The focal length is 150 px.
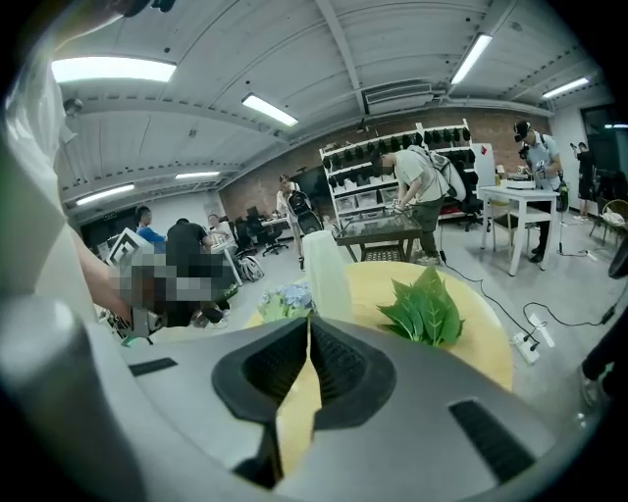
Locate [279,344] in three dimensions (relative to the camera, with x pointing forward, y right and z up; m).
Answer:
(0.084, -0.021, -0.063)

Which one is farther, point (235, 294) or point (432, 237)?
point (235, 294)

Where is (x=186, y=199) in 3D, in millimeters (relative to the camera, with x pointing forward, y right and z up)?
(3867, -4076, 1552)

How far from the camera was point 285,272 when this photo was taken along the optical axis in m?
2.499

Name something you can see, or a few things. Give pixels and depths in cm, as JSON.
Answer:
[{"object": "vase", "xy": [326, 278], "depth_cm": 22.5}]

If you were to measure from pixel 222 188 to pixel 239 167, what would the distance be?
1.363 meters

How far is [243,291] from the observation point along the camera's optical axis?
2174mm

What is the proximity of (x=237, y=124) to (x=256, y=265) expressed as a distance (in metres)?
2.582

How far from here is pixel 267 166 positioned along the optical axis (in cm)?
395.8

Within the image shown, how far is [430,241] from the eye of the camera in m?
1.389

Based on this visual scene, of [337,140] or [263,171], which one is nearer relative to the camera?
[337,140]

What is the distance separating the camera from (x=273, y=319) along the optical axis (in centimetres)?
30.3

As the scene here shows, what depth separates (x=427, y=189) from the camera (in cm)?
116.7

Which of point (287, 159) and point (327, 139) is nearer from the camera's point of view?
point (327, 139)

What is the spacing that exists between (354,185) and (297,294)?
2981 millimetres

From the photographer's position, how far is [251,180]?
4.307 meters

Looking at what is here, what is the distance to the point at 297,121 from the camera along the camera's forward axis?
88.52 inches

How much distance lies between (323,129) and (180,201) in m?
4.730
